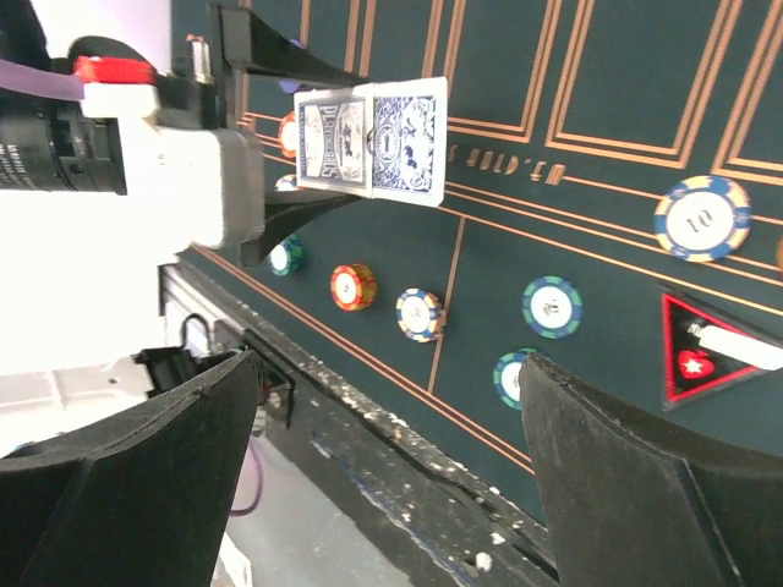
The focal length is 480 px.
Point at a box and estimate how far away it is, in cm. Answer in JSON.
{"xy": [371, 141], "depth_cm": 28.6}
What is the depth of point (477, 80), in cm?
32.0
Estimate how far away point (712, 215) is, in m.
0.228
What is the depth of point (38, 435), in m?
0.429
